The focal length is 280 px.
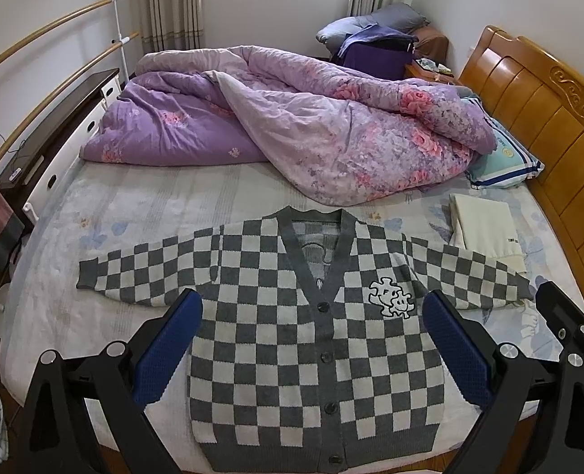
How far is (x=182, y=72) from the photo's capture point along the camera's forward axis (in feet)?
3.676

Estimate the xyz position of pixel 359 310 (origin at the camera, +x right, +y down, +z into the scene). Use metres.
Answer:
(0.158, 0.177, 0.635)

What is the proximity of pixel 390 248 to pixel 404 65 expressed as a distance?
1.862 metres

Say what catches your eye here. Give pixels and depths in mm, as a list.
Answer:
- bed [141,213]: 784 mm
- checkered cardigan [312,348]: 576 mm

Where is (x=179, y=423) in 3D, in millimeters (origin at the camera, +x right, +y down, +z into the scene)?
(-250, 407, 464)

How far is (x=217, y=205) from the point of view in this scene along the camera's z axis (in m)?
0.818

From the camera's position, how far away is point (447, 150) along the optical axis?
82.6 centimetres

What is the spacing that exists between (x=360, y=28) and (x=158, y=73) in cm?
184.7

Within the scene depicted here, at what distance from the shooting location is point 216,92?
0.980 meters

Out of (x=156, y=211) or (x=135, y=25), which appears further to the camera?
(x=135, y=25)

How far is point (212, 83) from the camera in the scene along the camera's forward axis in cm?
99.0

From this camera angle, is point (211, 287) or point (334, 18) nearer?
point (211, 287)

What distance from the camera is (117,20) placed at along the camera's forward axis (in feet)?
5.392

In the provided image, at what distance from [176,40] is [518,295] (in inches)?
141.36

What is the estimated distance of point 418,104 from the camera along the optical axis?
31.49 inches

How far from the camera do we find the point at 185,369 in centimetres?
54.1

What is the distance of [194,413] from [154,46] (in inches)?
138.09

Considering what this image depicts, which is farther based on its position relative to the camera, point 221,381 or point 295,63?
point 295,63
